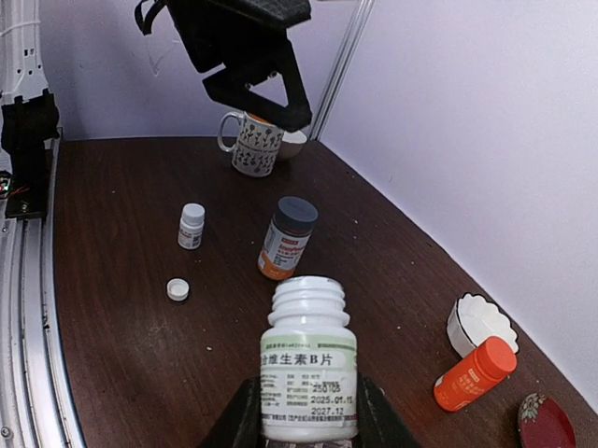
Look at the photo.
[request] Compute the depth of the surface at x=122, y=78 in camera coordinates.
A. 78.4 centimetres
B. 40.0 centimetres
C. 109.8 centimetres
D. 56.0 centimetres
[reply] D
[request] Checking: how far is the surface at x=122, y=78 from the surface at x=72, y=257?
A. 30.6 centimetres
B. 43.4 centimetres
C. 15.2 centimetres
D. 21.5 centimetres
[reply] B
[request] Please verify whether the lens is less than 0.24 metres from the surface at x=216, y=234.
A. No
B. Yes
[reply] A
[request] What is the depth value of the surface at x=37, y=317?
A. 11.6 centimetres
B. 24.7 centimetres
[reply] B
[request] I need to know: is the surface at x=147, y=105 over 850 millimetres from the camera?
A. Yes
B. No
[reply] B
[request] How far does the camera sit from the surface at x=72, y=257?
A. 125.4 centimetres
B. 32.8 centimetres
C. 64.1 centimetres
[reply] B
